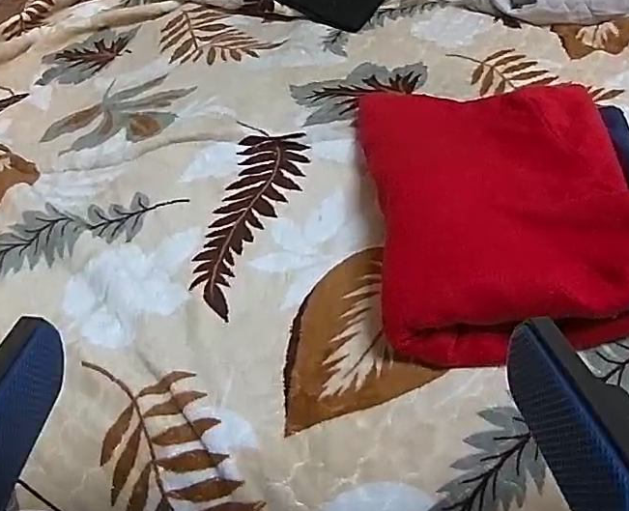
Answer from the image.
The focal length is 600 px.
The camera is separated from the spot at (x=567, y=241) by 319 millimeters.
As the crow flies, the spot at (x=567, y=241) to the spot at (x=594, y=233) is 17 millimeters.
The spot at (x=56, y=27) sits 727 millimeters from the camera.
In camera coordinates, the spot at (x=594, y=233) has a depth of 311 millimeters.
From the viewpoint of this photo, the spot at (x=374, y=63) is 629 millimeters away.
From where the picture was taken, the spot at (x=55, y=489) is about 321 millimeters away.
